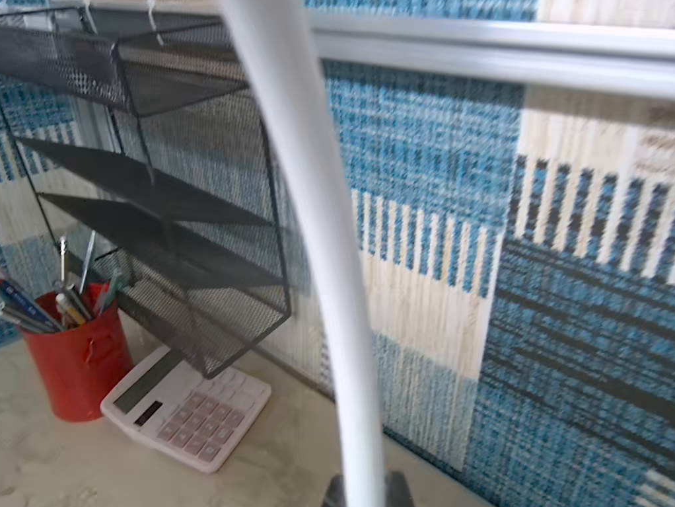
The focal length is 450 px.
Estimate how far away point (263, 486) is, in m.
0.442
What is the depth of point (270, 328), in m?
0.512
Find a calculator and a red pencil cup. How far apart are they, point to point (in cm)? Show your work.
Calculator: pixel (189, 416), depth ≈ 48.9 cm
Red pencil cup: pixel (83, 361), depth ≈ 47.7 cm
Offset across the image ≈ 12.3 cm
Depth offset = 48.9 - 47.7 = 1.2 cm
Total distance = sqrt(offset across the image^2 + depth offset^2) = sqrt(12.3^2 + 1.2^2) = 12.4 cm
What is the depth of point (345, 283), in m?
0.063
